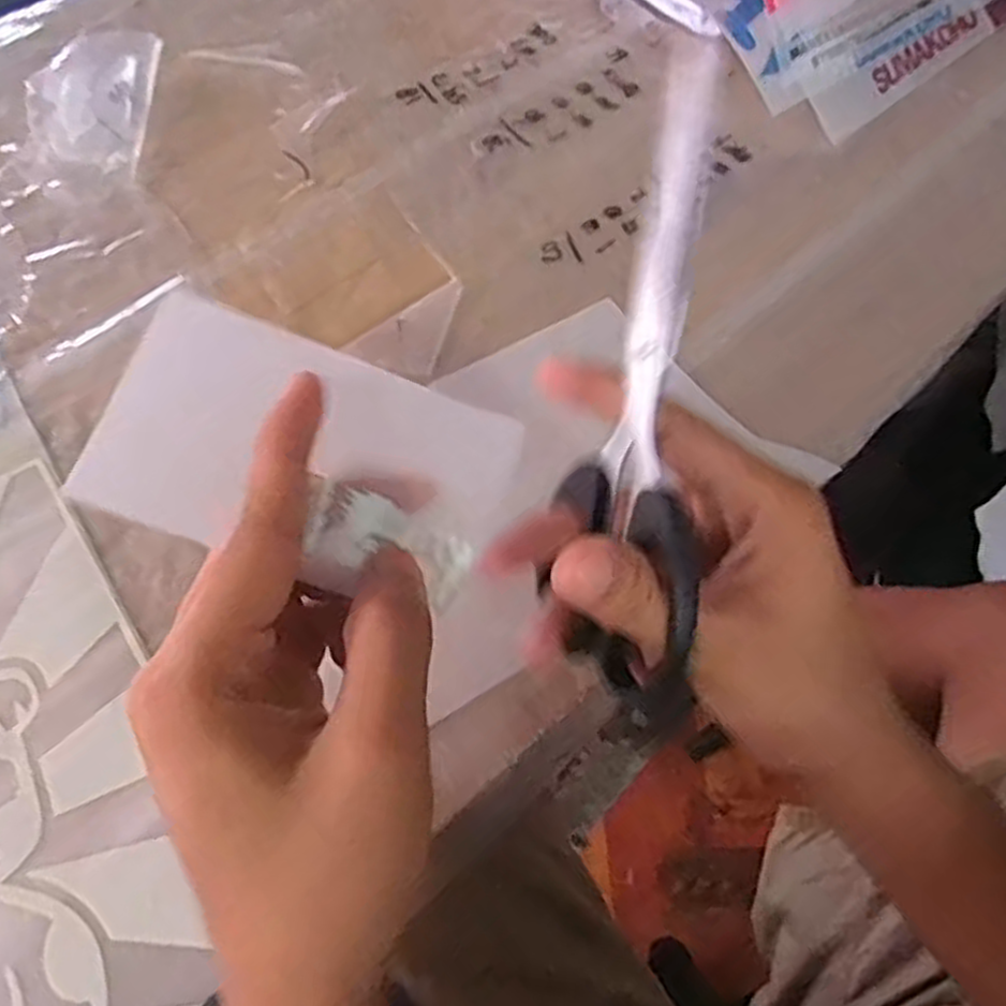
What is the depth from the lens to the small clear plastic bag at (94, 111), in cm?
47.7
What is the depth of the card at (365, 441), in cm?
22.2
